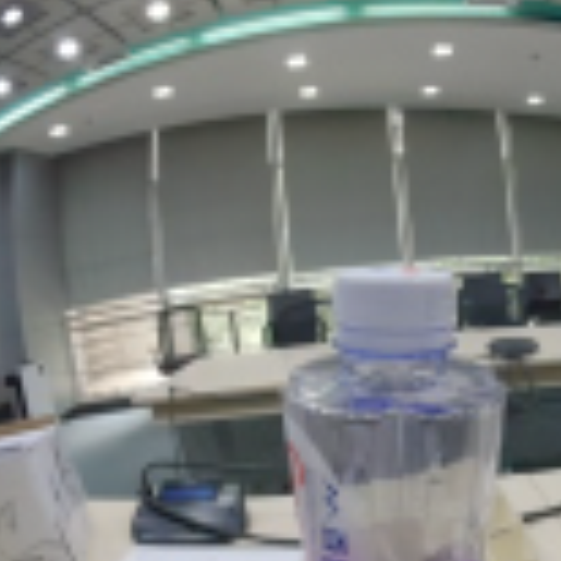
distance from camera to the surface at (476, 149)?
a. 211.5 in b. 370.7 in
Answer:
a
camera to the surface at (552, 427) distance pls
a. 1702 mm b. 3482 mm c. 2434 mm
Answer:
a
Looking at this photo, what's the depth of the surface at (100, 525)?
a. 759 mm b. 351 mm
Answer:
a
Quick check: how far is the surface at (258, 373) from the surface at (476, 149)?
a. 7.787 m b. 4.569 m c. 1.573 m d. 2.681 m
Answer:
b
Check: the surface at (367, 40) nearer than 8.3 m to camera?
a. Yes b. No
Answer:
a
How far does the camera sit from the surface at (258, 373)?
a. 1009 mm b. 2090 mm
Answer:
b
